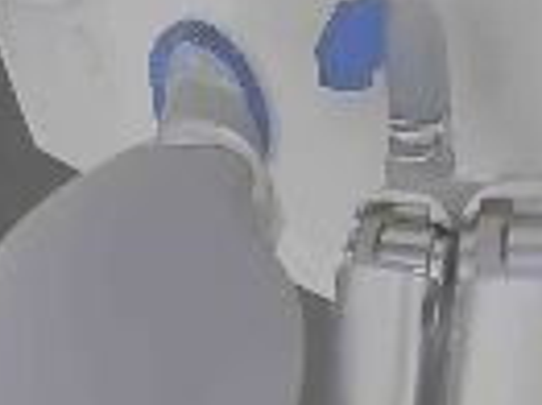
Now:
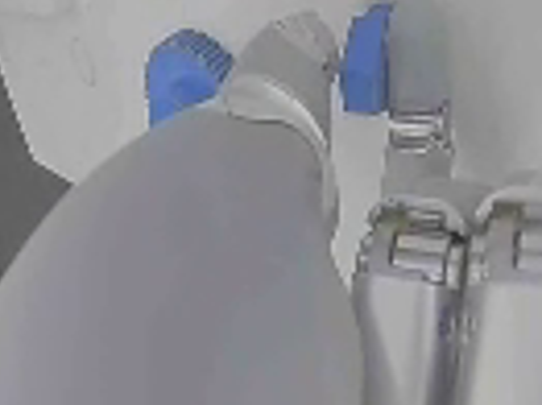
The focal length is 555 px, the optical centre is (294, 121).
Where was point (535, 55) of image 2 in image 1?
[516, 42]
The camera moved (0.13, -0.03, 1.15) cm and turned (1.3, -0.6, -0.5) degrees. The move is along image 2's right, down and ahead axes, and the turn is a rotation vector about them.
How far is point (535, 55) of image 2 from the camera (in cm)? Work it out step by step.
Match in image 1: (516, 42)
Lens distortion: too large to triangulate
Estimated depth ≈ 12.8 cm
